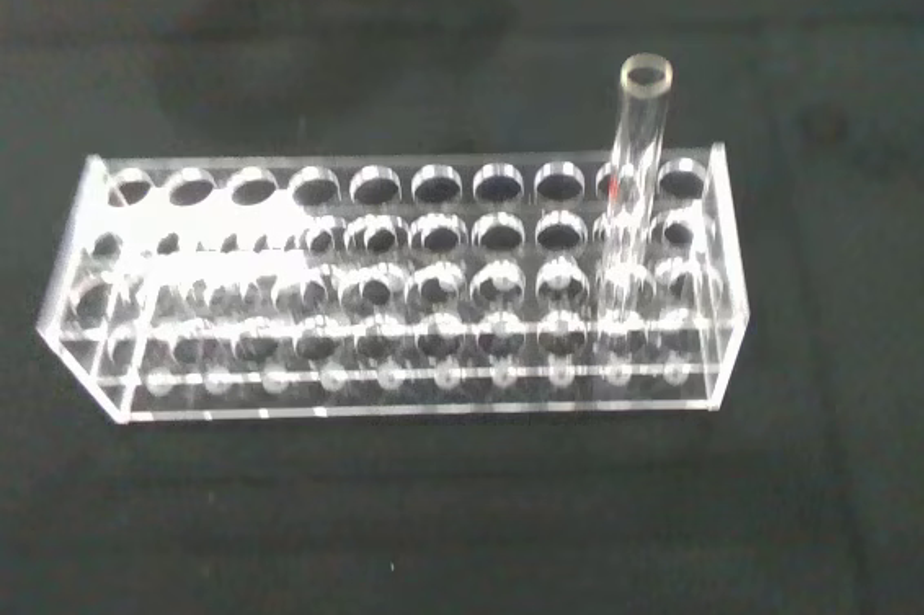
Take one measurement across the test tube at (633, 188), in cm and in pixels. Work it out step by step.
Real size ≈ 1.6 cm
Opposite edges: (610, 185), (655, 191)
Size in pixels = √((655 - 610)² + (191 - 185)²) = 45 px
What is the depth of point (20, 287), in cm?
44.4
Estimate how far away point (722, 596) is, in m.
0.370
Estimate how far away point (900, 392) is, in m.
0.414
